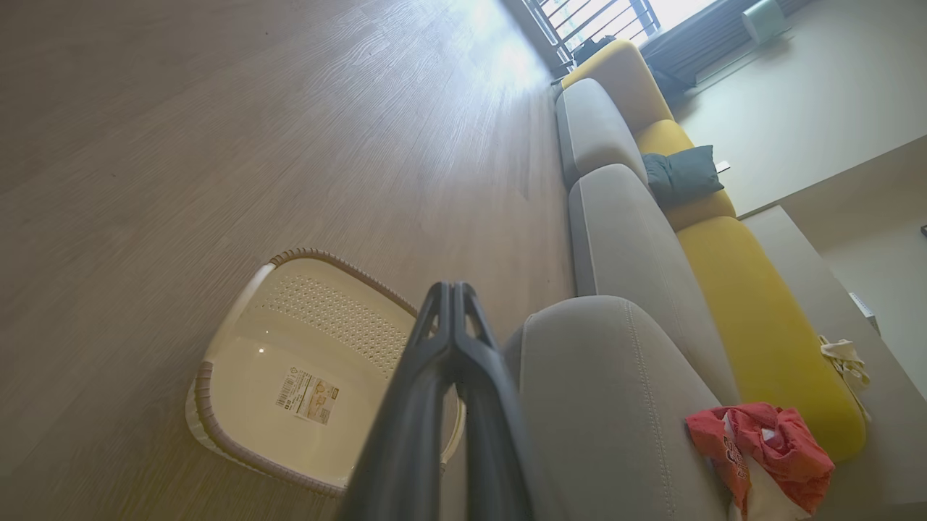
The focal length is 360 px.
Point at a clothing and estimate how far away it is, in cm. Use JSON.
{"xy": [773, 438], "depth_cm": 49.3}
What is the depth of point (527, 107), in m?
2.031
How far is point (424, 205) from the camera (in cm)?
89.6
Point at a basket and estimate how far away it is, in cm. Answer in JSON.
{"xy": [287, 389], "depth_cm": 47.2}
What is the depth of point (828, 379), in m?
1.112
